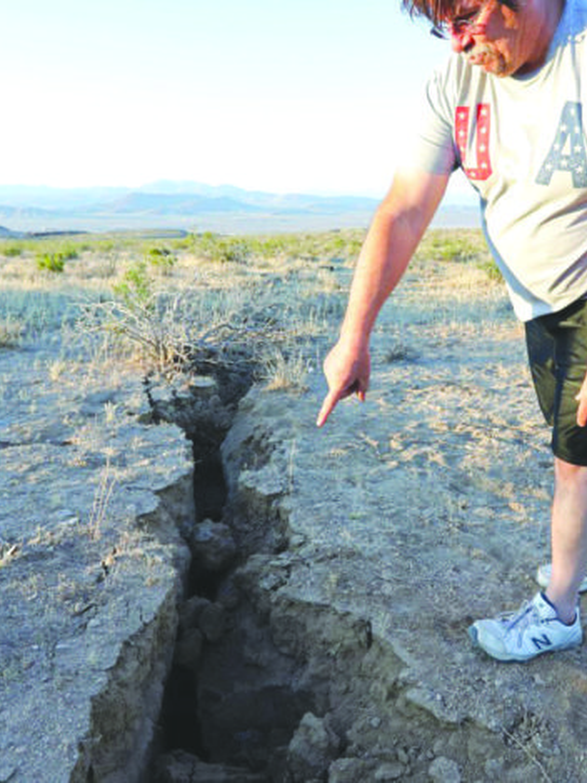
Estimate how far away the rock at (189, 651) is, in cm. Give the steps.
Edges: (195, 629), (185, 667)
Physical size ≈ 13.9 cm
Size in pixels = √((195 - 185)² + (667 - 629)²) = 39 px
Focal length ≈ 760 px
Distance from the camera = focal length × physical size / size in pixels = 760 × 13.9 / 39 = 270.9 cm
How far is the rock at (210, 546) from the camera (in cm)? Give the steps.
Edges: (212, 520), (213, 573)
Physical size ≈ 21.0 cm
Size in pixels = √((213 - 212)² + (573 - 520)²) = 53 px
Distance from the camera = focal length × physical size / size in pixels = 760 × 21.0 / 53 = 301.1 cm
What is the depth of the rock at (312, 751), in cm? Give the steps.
Edges: (311, 712), (311, 782)
Physical size ≈ 20.3 cm
Size in pixels = 782 - 712 = 70 px
Distance from the camera = focal length × physical size / size in pixels = 760 × 20.3 / 70 = 220.4 cm
